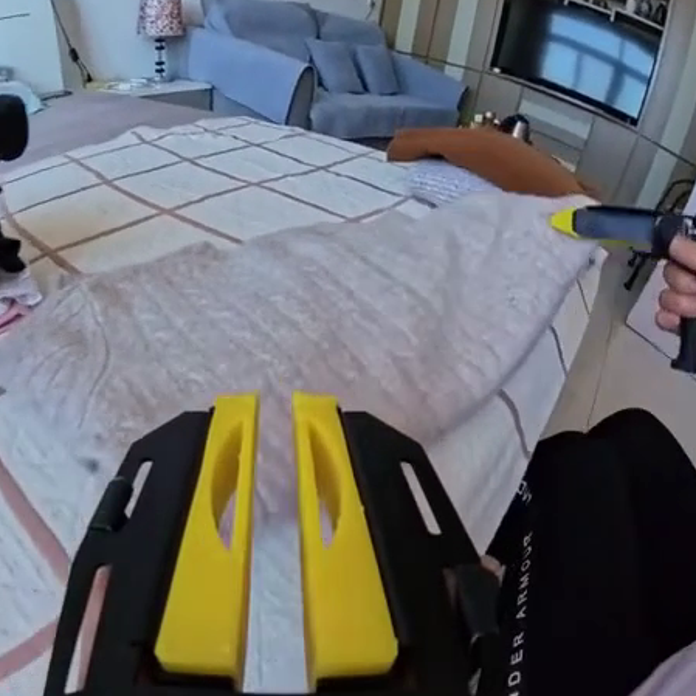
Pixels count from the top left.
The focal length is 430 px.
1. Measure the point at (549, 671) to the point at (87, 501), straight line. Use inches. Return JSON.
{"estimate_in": 14.5}
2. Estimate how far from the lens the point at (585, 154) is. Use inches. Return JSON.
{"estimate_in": 123.0}
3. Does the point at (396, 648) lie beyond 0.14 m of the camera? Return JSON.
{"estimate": false}
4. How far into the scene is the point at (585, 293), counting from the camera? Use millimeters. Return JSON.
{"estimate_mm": 670}
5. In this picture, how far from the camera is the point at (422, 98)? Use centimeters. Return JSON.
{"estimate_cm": 323.2}
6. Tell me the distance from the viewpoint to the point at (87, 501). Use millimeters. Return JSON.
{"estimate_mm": 221}
